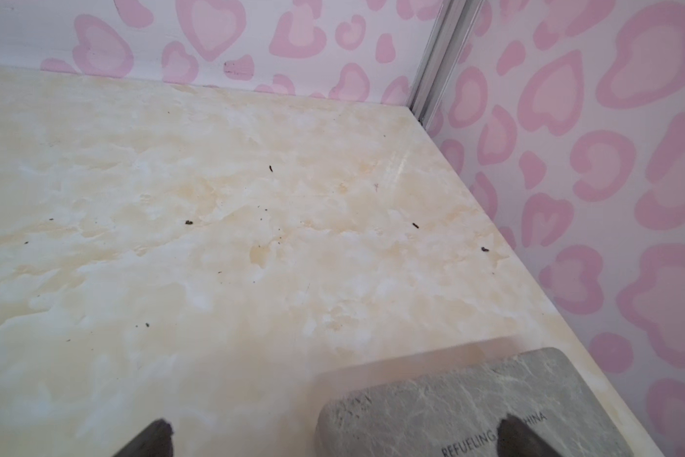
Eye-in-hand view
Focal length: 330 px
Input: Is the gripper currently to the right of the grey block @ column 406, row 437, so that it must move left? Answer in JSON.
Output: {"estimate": false}
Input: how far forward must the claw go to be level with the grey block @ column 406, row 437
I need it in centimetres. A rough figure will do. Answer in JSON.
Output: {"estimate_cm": 4}
